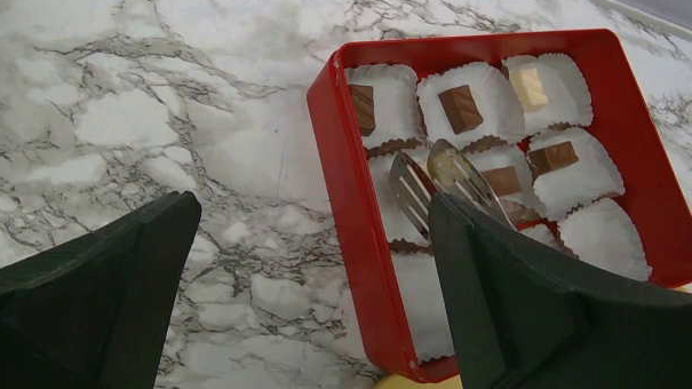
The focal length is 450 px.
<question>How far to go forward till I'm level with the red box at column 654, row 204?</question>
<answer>10.6 centimeters more.</answer>
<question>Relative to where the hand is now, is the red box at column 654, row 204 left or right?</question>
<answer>right</answer>
